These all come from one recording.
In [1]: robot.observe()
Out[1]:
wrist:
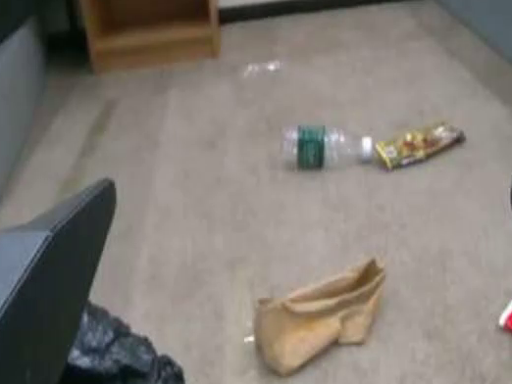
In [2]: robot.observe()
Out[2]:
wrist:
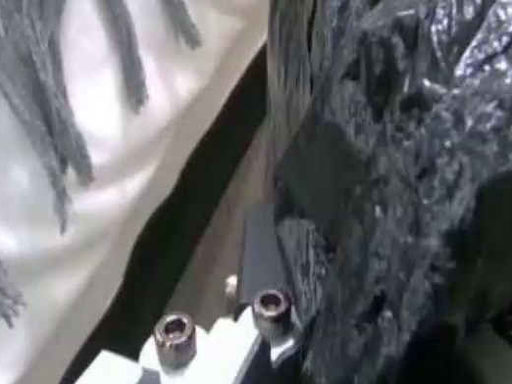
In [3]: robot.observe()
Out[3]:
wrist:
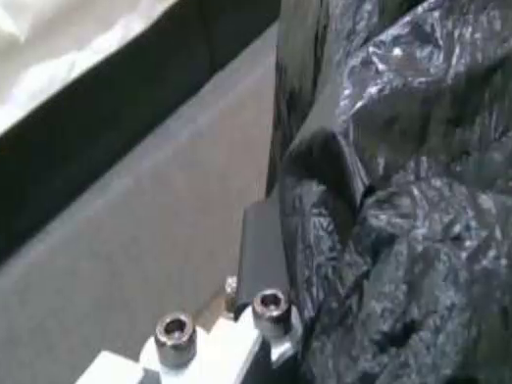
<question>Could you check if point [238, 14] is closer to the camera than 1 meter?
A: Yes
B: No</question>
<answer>A</answer>
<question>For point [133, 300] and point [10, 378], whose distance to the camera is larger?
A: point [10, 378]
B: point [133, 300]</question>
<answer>B</answer>
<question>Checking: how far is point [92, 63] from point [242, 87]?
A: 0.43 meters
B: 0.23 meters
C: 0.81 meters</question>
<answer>B</answer>
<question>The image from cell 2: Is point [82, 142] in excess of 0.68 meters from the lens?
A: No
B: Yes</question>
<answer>A</answer>
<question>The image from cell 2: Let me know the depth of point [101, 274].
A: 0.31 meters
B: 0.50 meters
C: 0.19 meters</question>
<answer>A</answer>
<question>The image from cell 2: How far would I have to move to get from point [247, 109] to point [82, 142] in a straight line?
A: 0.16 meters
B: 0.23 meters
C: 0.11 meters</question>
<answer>B</answer>
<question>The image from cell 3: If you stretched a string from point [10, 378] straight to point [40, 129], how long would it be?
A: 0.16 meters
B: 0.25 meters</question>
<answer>A</answer>
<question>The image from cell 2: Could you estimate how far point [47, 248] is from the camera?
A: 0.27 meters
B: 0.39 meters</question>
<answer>A</answer>
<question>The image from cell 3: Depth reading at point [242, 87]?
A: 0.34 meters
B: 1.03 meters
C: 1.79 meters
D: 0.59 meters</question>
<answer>D</answer>
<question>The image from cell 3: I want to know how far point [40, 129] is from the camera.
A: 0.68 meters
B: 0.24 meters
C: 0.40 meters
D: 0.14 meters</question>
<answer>C</answer>
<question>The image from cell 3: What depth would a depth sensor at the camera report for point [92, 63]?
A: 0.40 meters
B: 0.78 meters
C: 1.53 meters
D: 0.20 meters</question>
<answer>A</answer>
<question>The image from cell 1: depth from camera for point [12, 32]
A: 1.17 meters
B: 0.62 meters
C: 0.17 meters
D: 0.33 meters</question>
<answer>A</answer>
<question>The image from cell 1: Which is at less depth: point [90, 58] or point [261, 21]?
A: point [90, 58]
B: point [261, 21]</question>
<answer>A</answer>
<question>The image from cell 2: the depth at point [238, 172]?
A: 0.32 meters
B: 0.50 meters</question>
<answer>B</answer>
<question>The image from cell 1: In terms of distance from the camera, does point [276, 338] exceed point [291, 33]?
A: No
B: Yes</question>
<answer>A</answer>
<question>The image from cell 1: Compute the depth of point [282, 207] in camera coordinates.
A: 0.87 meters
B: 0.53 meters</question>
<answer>A</answer>
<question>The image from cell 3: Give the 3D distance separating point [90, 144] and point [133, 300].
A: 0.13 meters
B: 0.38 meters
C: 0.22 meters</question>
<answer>A</answer>
